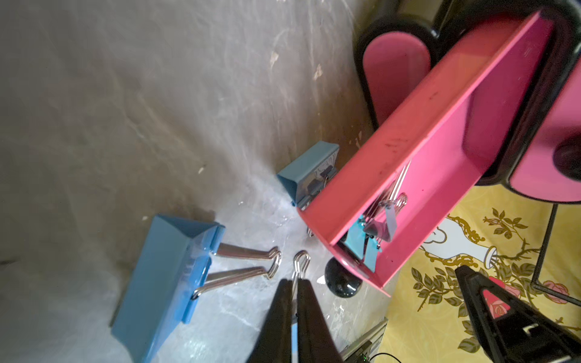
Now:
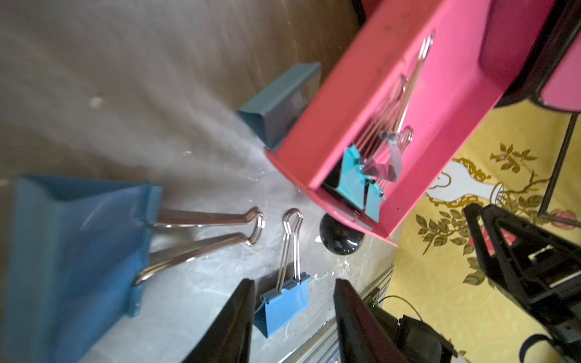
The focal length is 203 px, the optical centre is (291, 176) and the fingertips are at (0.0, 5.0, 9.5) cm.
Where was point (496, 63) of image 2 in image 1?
[476, 150]
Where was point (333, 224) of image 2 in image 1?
[337, 268]
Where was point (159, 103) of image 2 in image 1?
[232, 170]
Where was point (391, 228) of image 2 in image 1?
[385, 279]
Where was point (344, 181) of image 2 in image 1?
[350, 235]
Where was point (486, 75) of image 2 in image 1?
[468, 158]
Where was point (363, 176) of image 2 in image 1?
[364, 232]
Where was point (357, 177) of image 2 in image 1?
[360, 232]
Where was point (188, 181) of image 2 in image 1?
[237, 223]
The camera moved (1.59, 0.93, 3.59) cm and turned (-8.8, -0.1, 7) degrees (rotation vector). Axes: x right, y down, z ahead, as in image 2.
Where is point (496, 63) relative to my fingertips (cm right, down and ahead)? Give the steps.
Same point in image 1: (476, 150)
Lens distortion: small, but non-square pixels can throw off triangulation
Estimated depth ≈ 17.7 cm
Right of the camera ≈ 17.9 cm
Down from the camera ≈ -9.2 cm
Offset = (right, down, depth) - fingertips = (17.9, -9.2, 17.7) - (0.0, 5.0, 9.5) = (17.9, -14.2, 8.2) cm
Between the fingers? no
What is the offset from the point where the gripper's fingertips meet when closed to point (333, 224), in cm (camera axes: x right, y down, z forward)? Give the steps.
Same point in image 1: (337, 268)
Lens distortion: small
Corrected for the turn = (337, 268) rotated by (8.8, 0.1, -7) degrees = (343, 227)
Shift in x = 343 - 333 = 10 px
Pixels from centre = 343 - 291 = 52 px
Depth = (focal length · move right - pixels from centre · move ahead) / shift = (203 · 1.59 - 52 · 3.59) / 10 = (322.77 - 186.68) / 10 = 136.09 / 10 = 13.6 cm
Right of the camera ≈ 2.8 cm
Down from the camera ≈ 3.0 cm
Offset = (right, down, depth) - fingertips = (2.8, 3.0, 13.6) - (0.0, 5.0, 9.5) = (2.8, -2.0, 4.1) cm
Between the fingers? no
